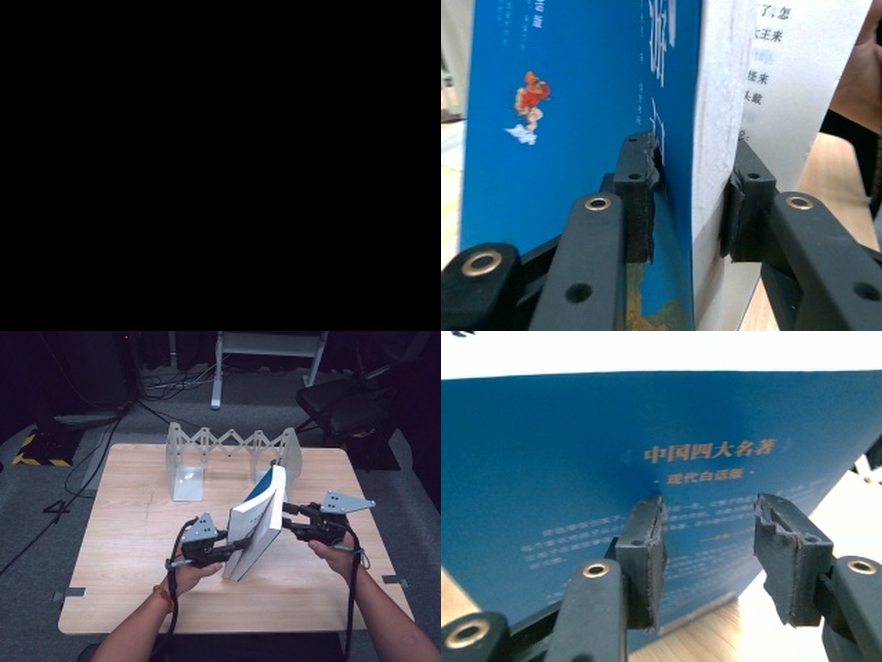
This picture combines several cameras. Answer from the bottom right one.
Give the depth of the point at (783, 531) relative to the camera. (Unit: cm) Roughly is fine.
8
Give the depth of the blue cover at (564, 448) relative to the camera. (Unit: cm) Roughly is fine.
9
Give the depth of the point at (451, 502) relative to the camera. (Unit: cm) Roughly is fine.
9
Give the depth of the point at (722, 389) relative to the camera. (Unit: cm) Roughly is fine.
10
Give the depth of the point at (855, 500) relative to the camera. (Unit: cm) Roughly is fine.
40
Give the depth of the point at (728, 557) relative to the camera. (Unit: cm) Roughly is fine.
20
